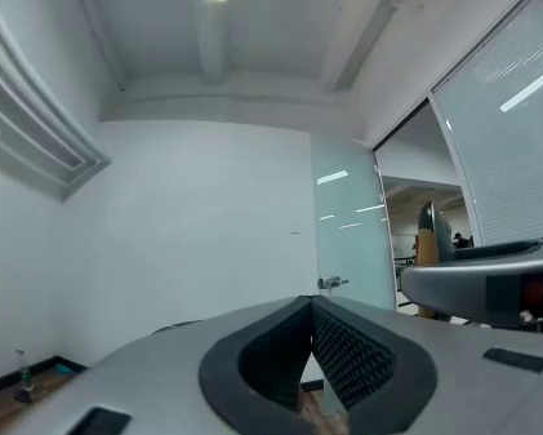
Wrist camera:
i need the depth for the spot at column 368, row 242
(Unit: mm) Maybe 1723 mm.
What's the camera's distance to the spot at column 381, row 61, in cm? Looks like 159.4 cm.
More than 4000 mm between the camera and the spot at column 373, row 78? No.
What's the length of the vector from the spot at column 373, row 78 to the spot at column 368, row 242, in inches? 76.4 in
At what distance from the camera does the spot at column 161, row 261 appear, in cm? Maybe 149.6 cm.
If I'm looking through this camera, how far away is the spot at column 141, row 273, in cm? About 145.5 cm.
